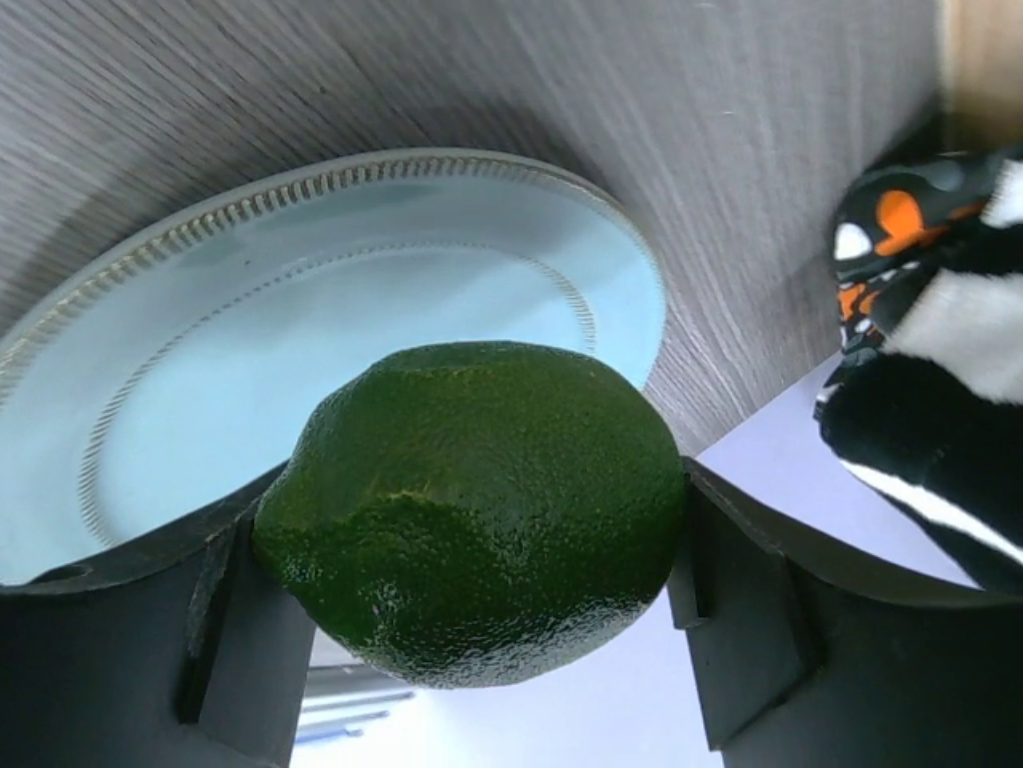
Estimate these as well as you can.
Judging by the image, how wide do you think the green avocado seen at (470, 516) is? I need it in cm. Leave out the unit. 6.5
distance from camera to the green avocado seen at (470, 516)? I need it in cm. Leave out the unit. 8.7
